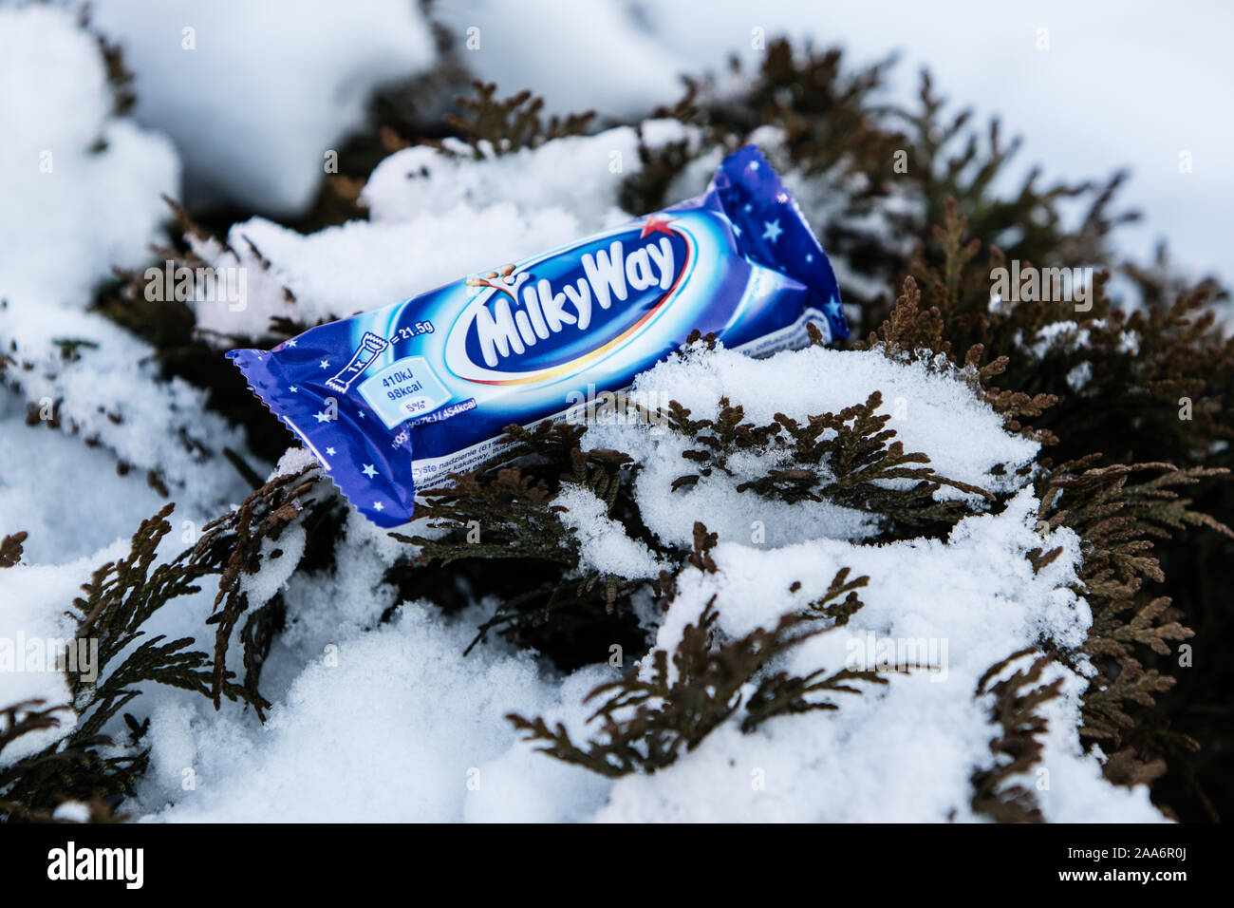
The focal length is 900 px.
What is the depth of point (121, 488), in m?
0.221
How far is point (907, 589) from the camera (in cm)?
17.1
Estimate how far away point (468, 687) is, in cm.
18.6
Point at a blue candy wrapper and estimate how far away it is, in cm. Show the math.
Pixel: (543, 339)
Edge pixels: (291, 427), (814, 239)
Span in pixels = √((814 - 291)² + (427 - 239)²) = 556 px
Actual span ≈ 11.7 cm
Distance = focal length · actual span / span in pixels = 900 · 11.7 / 556 = 18.9 cm
